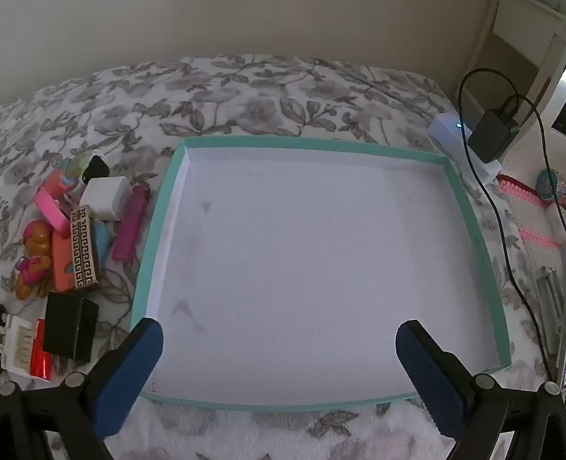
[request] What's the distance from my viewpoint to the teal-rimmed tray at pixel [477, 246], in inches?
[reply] Estimated at 8.8 in.
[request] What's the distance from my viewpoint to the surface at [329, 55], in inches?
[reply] Estimated at 18.5 in.
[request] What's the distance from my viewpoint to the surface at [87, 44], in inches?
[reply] Estimated at 15.4 in.
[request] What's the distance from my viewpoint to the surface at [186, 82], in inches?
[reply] Estimated at 14.8 in.
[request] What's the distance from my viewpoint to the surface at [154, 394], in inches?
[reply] Estimated at 6.4 in.
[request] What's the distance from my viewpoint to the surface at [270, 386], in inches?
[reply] Estimated at 6.8 in.
